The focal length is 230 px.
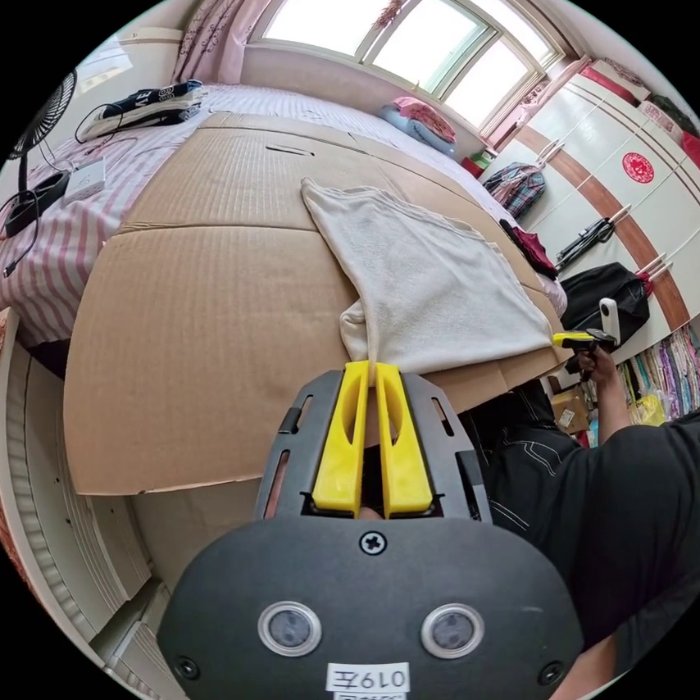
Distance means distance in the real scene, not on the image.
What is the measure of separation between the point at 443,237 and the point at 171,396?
597 mm

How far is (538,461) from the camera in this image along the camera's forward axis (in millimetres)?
300

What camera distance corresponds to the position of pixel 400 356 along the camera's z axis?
0.876ft

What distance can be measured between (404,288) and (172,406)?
0.318 m

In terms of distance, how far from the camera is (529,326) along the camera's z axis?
48.6cm

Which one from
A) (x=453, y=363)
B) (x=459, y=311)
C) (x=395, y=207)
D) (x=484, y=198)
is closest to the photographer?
(x=453, y=363)

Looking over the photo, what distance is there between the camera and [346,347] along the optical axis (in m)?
0.258

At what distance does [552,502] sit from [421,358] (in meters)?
0.330

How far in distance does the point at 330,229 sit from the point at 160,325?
0.269 m

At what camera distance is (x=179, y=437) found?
153 millimetres

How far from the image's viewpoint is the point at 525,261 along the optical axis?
85.6cm

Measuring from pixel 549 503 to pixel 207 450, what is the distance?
46.7cm

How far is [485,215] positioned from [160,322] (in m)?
1.326

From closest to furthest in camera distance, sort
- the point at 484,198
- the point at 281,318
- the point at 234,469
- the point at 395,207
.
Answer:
the point at 234,469 → the point at 281,318 → the point at 395,207 → the point at 484,198

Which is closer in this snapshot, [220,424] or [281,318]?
[220,424]

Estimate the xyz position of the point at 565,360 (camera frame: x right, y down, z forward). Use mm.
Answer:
(715, 23, 561)

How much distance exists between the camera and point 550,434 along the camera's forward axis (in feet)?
1.217

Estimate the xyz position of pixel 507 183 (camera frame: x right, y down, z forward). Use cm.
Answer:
(175.7, -195.5, 185.5)

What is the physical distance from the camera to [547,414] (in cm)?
43.4

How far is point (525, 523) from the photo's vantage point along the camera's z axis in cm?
22.4

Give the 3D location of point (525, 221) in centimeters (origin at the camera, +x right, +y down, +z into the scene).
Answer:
(201.4, -155.0, 198.7)

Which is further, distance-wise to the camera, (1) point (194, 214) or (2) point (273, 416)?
(1) point (194, 214)
